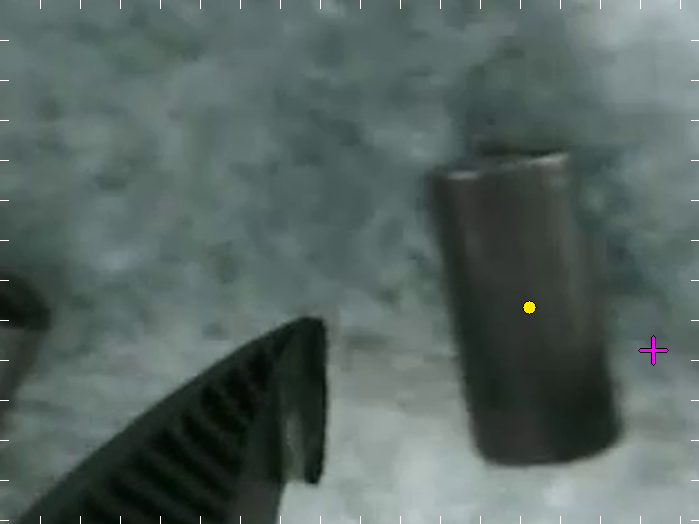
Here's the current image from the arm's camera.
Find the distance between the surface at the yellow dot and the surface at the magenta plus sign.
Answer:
I get 1.9 centimeters.
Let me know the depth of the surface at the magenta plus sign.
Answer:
12.6 centimeters, roughly.
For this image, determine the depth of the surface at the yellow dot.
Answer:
The surface at the yellow dot sits about 11.8 centimeters away.
